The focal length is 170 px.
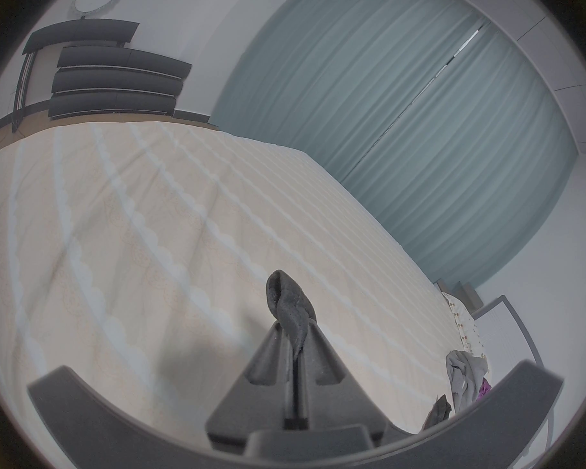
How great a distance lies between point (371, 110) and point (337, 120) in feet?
0.911

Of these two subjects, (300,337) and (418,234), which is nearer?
(300,337)

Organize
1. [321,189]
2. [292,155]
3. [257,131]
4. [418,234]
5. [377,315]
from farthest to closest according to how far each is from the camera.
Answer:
1. [257,131]
2. [418,234]
3. [292,155]
4. [321,189]
5. [377,315]

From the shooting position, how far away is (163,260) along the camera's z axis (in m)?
0.136

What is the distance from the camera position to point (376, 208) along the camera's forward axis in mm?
1264

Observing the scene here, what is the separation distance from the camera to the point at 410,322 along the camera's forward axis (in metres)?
0.356

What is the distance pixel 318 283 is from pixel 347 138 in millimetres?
1294

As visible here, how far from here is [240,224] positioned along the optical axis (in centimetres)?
23.6

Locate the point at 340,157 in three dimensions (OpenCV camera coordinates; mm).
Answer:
(382, -617, 1239)

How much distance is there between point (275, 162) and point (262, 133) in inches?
45.88

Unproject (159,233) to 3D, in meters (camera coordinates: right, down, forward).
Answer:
(-0.143, -0.001, 0.149)

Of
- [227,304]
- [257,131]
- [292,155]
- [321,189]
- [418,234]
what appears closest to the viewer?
[227,304]

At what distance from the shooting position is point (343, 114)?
1.101 m

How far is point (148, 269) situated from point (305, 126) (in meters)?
1.496

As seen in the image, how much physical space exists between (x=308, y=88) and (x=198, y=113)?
48.25 inches

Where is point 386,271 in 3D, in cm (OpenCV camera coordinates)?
(29.6, 11.6, 47.7)

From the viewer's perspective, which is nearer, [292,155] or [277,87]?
[292,155]

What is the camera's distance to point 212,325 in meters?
0.128

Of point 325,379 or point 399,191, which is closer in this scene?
point 325,379

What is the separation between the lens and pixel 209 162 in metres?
0.295

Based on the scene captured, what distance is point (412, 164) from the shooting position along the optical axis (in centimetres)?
103.1

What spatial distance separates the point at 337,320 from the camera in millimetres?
220

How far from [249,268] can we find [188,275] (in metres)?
0.070
